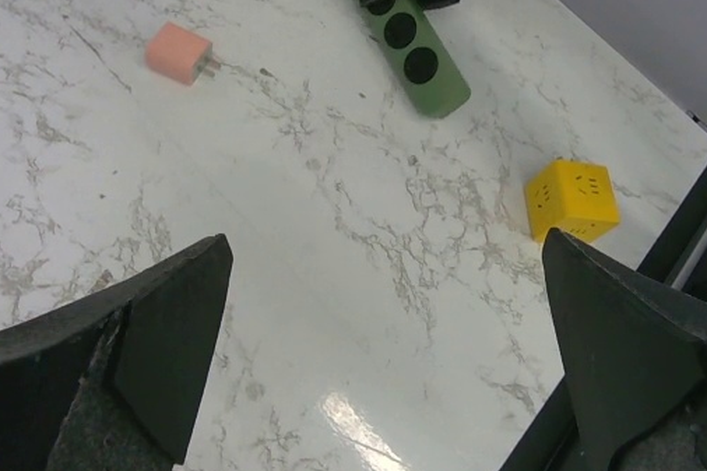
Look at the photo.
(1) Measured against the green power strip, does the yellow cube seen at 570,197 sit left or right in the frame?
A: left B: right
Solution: B: right
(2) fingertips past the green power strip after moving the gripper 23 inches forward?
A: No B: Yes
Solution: B: Yes
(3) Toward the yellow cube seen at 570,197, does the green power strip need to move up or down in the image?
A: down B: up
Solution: A: down
